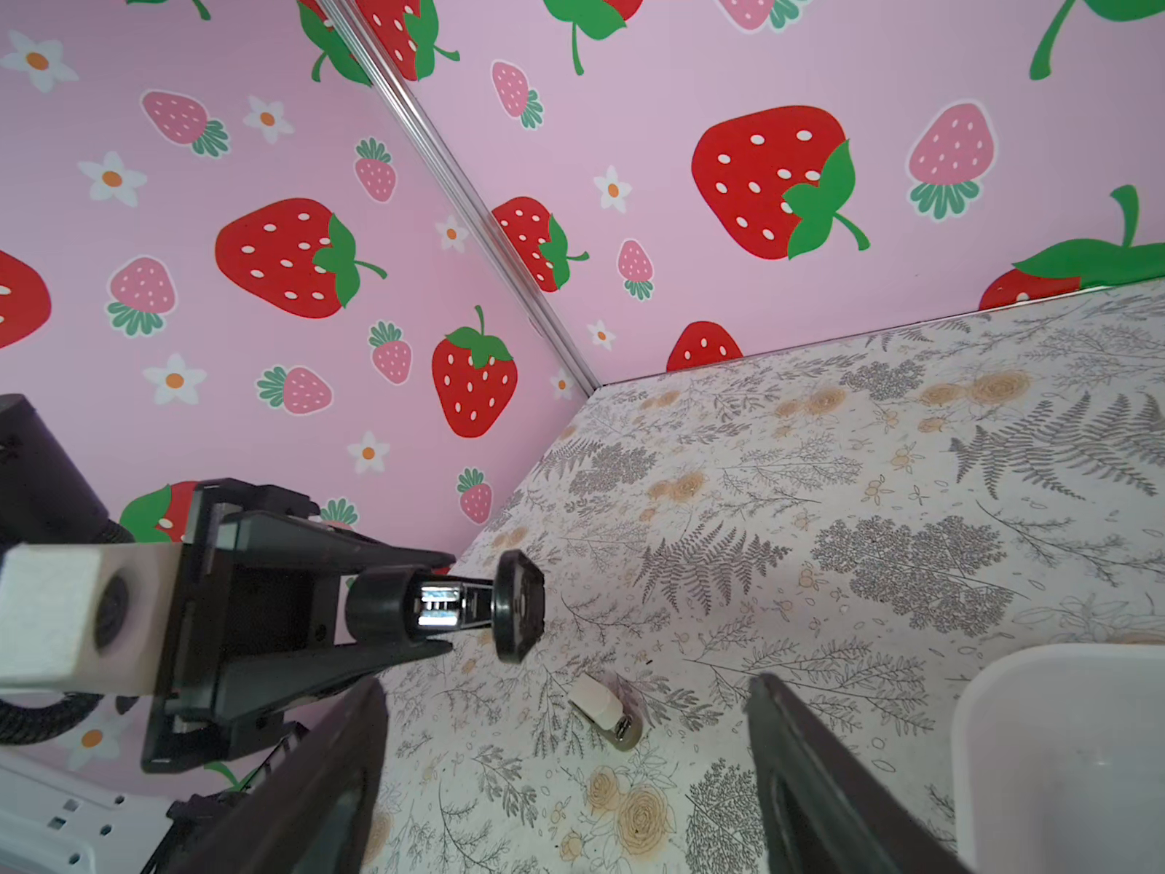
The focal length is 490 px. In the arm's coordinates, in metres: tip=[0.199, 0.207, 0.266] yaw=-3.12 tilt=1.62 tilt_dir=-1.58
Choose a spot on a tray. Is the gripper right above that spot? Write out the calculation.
Tray: pixel (1088, 719)
Going straight down, the gripper lands: below the picture
Gap right in the picture ≈ 0.131 m
Gap up in the picture ≈ 0.081 m
Picture right, in the arm's axes = (cos(yaw), sin(yaw)) = (cos(-3.12), sin(-3.12)) = (-1.000, -0.022)
Picture up, in the arm's axes = (-sin(yaw), cos(yaw)) = (0.022, -1.000)
Move = gap right × picture right + gap up × picture up = 0.131 × (-1.000, -0.022) + 0.081 × (0.022, -1.000) = (-0.129, -0.084) m
Goal = tip + move = (0.199, 0.207) + (-0.129, -0.084) = (0.070, 0.123) m
Length of the move = √((-0.129)² + (-0.084)²) = 0.154 m
Lined up (within 0.02 m)? 0.154 ≥ 0.02, so no
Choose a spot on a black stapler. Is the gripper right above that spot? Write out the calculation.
Black stapler: pixel (378, 606)
Going straight down, the gripper lands: below the picture
Gap right in the picture ≈ -0.078 m
Gap up in the picture ≈ 0.070 m
Picture right, in the arm's axes = (cos(yaw), sin(yaw)) = (cos(-3.12), sin(-3.12)) = (-1.000, -0.022)
Picture up, in the arm's axes = (-sin(yaw), cos(yaw)) = (0.022, -1.000)
Move = gap right × picture right + gap up × picture up = -0.078 × (-1.000, -0.022) + 0.070 × (0.022, -1.000) = (0.080, -0.068) m
Goal = tip + move = (0.199, 0.207) + (0.080, -0.068) = (0.279, 0.139) m
Length of the move = √(0.080² + (-0.068)²) = 0.105 m
Lined up (within 0.02 m)? 0.105 ≥ 0.02, so no
